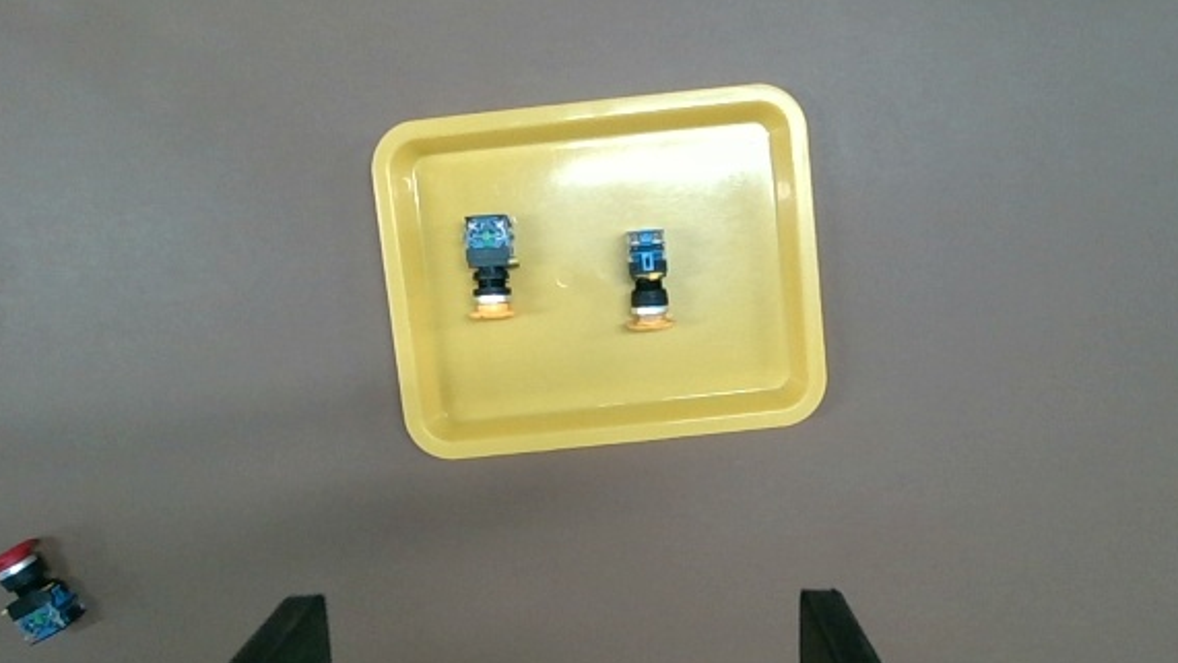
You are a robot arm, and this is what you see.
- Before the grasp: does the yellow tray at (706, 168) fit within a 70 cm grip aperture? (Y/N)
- Y
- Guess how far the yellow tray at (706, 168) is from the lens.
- I'd estimate 24.9 in.
